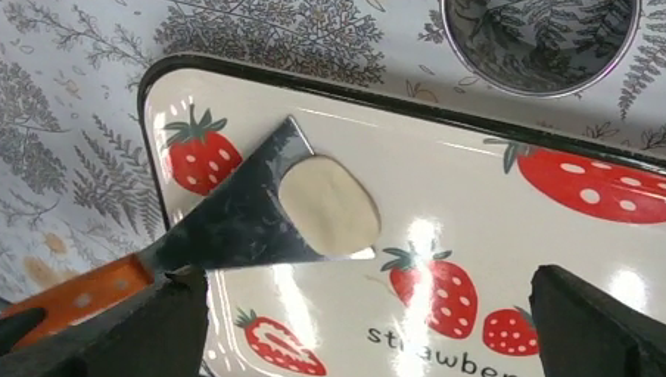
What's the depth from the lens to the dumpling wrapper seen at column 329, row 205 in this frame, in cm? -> 32.3
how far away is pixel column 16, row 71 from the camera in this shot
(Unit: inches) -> 15.1
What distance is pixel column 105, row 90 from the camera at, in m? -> 0.357
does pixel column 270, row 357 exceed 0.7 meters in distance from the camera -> No.
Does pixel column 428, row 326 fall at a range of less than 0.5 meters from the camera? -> Yes.
